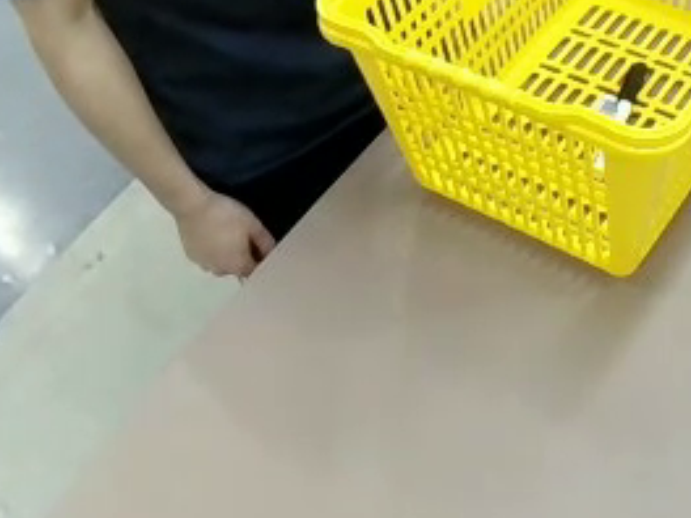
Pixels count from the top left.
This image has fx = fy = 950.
- the spot at pixel (501,498) depth estimate: 577 mm
- distance the spot at pixel (210,82) to the spot at pixel (663,307): 477 mm
- the spot at pixel (153,508) or the spot at pixel (475,82) in front: The spot at pixel (475,82)
- the spot at pixel (297,17) camera depth: 870 mm
- more distant of the spot at pixel (210,82) / the spot at pixel (331,391): The spot at pixel (210,82)
- measured depth of the spot at pixel (663,307): 634 mm
- distance from the spot at pixel (331,391) to the spot at pixel (153,508): 148 mm
